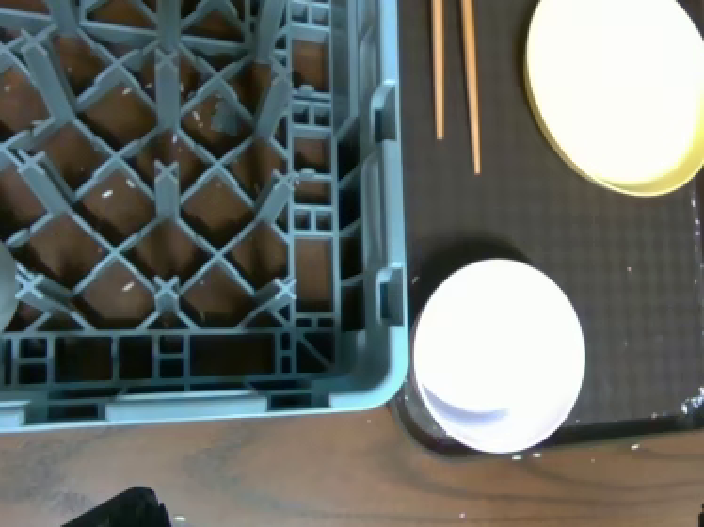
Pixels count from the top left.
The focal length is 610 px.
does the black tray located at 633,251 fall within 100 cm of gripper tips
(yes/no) yes
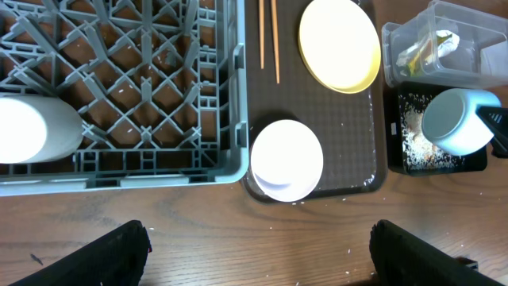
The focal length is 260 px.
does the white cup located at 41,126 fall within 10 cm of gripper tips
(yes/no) no
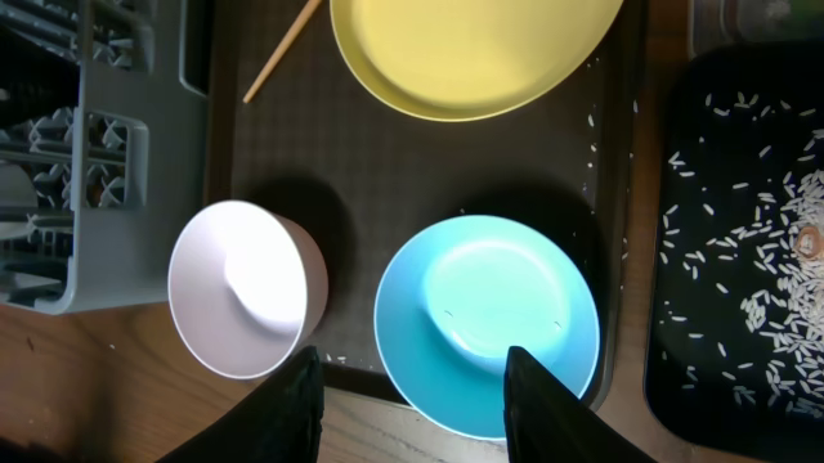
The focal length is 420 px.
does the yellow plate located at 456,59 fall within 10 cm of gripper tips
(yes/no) no
